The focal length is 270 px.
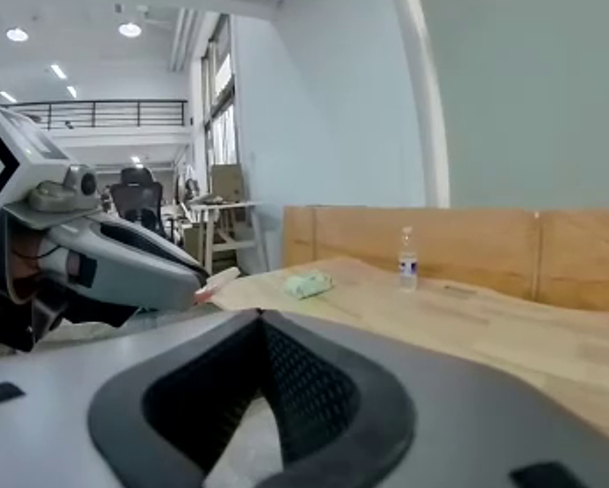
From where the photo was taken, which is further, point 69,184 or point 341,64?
point 341,64

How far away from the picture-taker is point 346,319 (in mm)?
832

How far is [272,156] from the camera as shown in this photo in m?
2.33

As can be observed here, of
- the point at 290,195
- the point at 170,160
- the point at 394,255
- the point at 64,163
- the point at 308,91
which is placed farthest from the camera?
the point at 170,160

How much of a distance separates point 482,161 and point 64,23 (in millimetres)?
7590

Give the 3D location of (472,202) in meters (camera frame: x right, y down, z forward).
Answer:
(0.766, -0.159, 1.127)

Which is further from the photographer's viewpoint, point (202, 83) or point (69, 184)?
point (202, 83)

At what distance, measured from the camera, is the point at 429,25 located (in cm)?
101.1

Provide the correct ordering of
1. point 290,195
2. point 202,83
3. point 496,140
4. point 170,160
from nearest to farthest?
1. point 496,140
2. point 290,195
3. point 202,83
4. point 170,160

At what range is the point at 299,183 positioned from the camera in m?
2.01

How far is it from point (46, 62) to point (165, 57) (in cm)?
298.4

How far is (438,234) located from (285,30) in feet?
6.46

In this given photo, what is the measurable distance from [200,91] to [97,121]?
2.63 m

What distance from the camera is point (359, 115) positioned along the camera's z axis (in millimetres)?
1353

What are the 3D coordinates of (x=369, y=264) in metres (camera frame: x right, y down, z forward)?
(0.340, 0.110, 1.413)

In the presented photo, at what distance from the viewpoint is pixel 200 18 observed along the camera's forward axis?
3922 millimetres

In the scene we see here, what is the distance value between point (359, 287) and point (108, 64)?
7.25 metres

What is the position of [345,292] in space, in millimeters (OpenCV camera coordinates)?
(155, 186, 1041)

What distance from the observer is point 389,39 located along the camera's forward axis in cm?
104.4

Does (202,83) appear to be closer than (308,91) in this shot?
No

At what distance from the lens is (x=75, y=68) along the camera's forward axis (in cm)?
397.1

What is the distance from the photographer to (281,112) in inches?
81.21

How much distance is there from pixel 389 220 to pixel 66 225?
4.136ft
